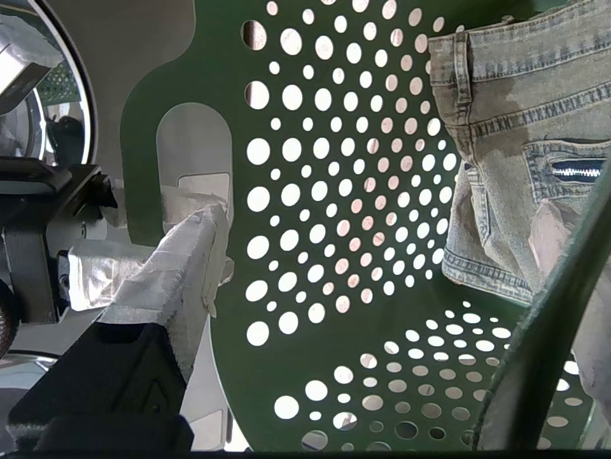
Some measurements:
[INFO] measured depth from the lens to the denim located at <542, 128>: 327 millimeters.
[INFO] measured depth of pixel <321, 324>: 401 millimeters.
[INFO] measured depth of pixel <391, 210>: 424 millimeters.
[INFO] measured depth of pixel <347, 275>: 418 millimeters.
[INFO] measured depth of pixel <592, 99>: 300 millimeters.
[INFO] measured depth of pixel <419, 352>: 396 millimeters.
